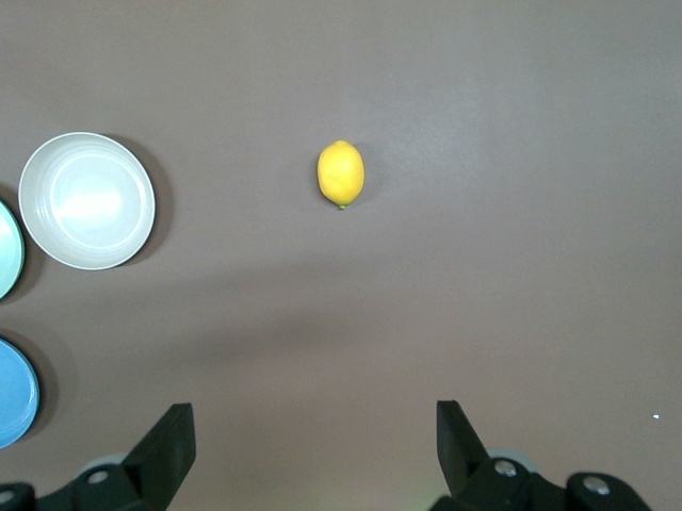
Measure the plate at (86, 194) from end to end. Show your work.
Physical span ≈ 19.6 cm
Opposite edges: (36, 150), (136, 251)
Apparent span = sqrt((136 - 36)^2 + (251 - 150)^2) = 142 px
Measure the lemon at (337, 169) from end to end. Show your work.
Physical span ≈ 7.4 cm
Opposite edges: (321, 153), (359, 191)
Apparent span = sqrt((359 - 321)^2 + (191 - 153)^2) = 54 px
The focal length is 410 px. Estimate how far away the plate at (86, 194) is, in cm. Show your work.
Depth = focal length * physical span / apparent span = 410 * 19.6 / 142 = 56.6 cm
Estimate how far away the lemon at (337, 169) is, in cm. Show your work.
Depth = focal length * physical span / apparent span = 410 * 7.4 / 54 = 56.2 cm
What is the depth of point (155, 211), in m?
0.619
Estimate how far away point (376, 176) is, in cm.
60.6
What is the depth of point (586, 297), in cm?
62.4
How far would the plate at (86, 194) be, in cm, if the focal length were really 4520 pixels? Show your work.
Depth = focal length * physical span / apparent span = 4520 * 19.6 / 142 = 623.9 cm
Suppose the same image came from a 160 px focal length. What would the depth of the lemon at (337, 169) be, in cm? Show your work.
Depth = focal length * physical span / apparent span = 160 * 7.4 / 54 = 21.9 cm
